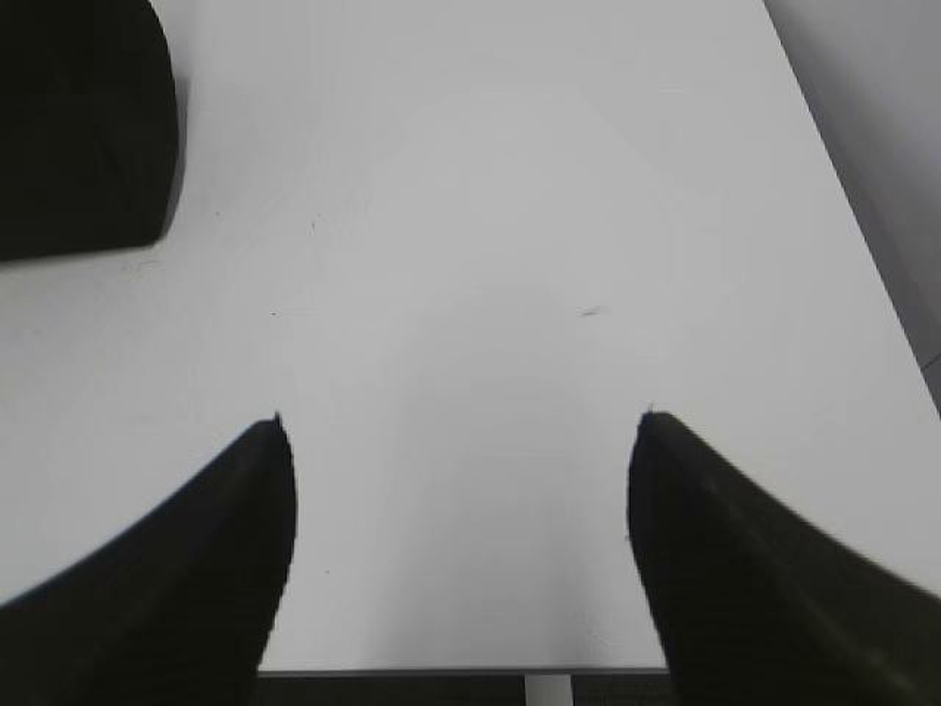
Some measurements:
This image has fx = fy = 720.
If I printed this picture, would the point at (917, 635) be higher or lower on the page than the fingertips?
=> lower
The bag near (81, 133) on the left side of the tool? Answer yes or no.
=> yes
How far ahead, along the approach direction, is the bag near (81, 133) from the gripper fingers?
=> 10.1 inches
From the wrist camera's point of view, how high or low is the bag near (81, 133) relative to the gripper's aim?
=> up 0.5 inches
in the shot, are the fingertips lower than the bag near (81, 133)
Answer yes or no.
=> yes
